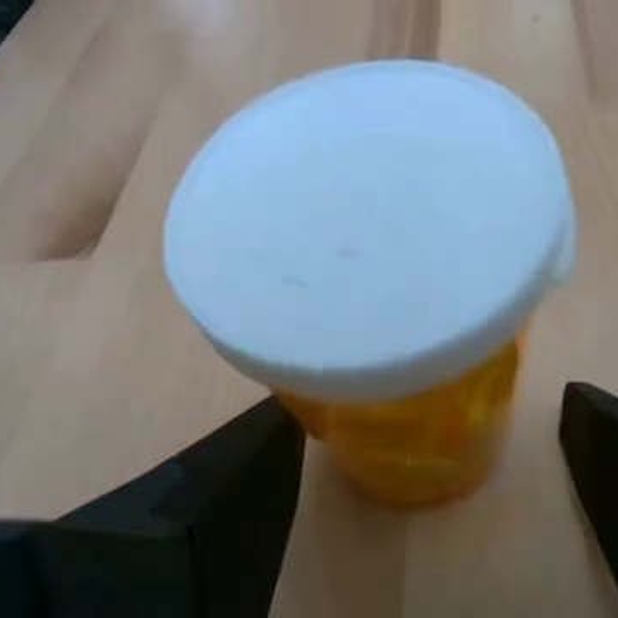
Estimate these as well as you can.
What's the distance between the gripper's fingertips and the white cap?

About 6.0 centimetres.

